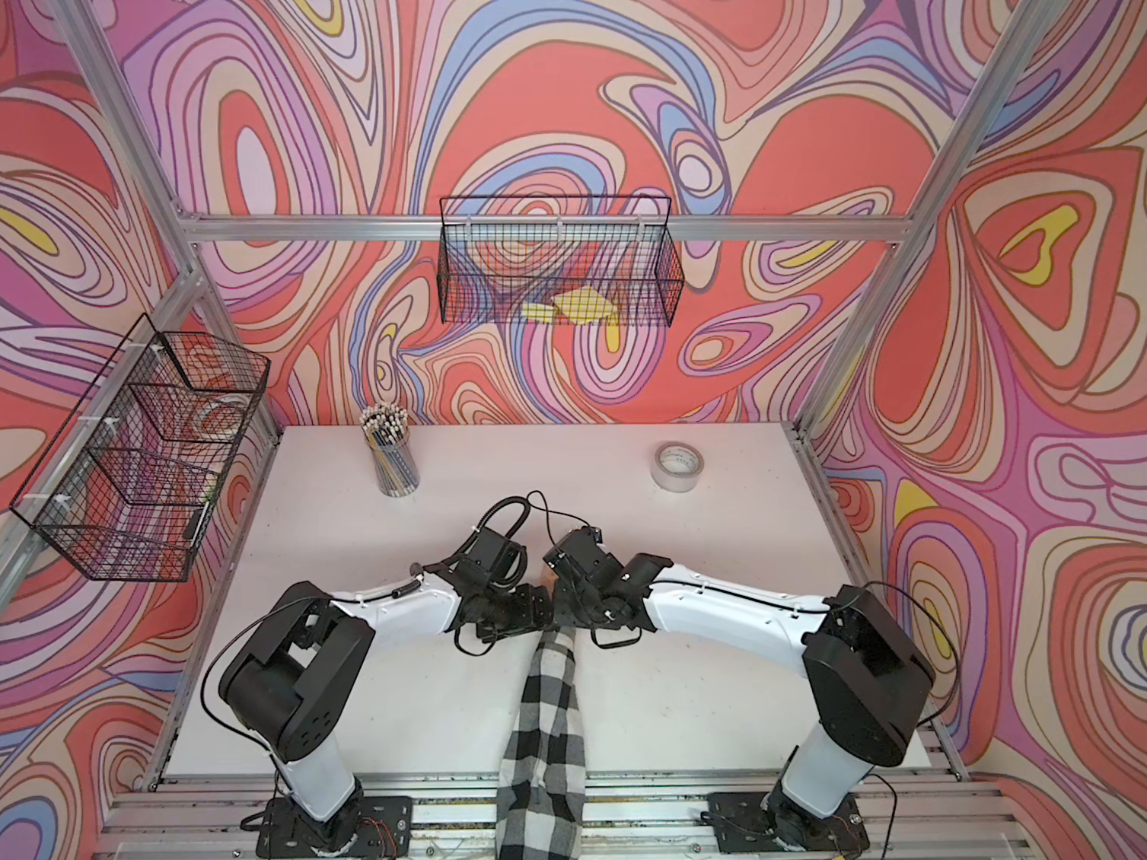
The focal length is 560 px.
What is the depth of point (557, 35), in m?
0.749
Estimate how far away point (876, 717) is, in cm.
44.9
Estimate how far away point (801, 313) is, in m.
1.069
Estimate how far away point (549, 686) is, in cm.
82.5
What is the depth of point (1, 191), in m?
0.611
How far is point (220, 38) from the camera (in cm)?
73.4
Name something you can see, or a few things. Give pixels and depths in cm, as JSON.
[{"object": "yellow sticky notes", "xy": [583, 304], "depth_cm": 92.6}]
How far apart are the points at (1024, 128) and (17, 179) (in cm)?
124.9
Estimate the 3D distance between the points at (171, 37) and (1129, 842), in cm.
149.6
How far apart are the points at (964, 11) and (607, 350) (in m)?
0.663
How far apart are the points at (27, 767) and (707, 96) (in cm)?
122.7
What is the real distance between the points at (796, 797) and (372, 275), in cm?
99.8
